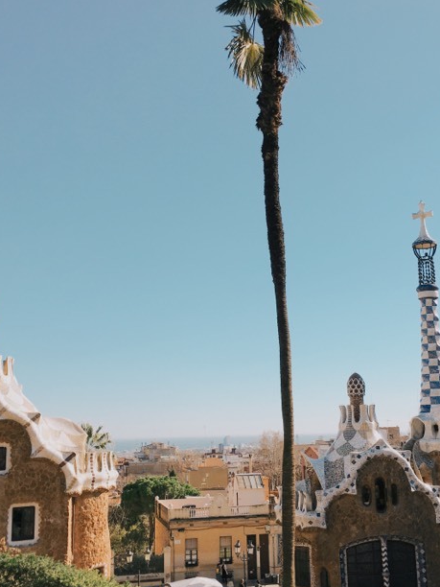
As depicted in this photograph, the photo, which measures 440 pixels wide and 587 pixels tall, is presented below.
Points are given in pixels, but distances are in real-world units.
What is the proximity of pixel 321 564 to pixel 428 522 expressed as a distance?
12.8 ft

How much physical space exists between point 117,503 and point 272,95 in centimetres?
5348

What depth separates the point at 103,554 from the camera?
21.1m

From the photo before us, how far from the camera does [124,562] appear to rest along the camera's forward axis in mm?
39884

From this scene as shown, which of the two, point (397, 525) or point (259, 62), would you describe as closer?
point (259, 62)

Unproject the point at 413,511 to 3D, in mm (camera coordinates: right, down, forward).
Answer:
(6477, 7297, 21522)

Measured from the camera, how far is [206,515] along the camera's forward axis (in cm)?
3176

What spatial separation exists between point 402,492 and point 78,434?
11303 millimetres

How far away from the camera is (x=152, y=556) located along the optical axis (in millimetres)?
35491

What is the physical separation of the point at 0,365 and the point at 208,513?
1507 centimetres

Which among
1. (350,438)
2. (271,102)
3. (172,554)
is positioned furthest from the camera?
(172,554)

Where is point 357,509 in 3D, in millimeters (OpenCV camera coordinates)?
(4571, 7208, 21548)

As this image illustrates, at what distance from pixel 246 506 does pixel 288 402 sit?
83.7 feet

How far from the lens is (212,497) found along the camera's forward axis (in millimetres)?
36287

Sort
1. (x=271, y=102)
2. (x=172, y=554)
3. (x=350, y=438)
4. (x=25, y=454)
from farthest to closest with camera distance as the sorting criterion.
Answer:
(x=172, y=554), (x=350, y=438), (x=25, y=454), (x=271, y=102)

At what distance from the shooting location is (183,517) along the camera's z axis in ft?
103

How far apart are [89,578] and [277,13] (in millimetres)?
11059

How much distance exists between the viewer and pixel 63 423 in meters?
23.7

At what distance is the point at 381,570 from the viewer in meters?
21.3

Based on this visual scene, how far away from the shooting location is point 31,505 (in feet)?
64.6

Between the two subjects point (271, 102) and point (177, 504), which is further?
point (177, 504)

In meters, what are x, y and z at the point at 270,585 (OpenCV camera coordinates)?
(2.33, 13.39, 29.77)

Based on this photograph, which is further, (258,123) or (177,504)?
(177,504)
